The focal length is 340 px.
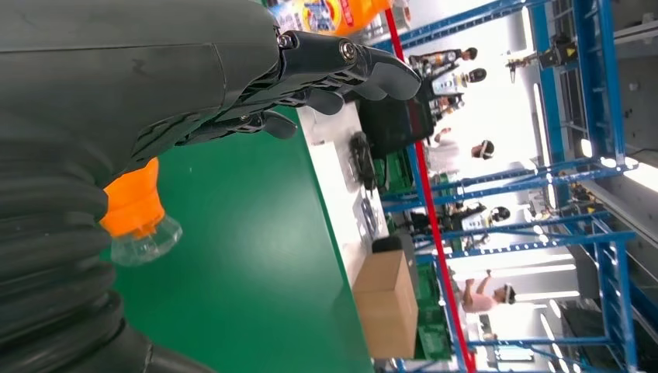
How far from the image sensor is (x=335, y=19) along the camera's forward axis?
51.5 centimetres
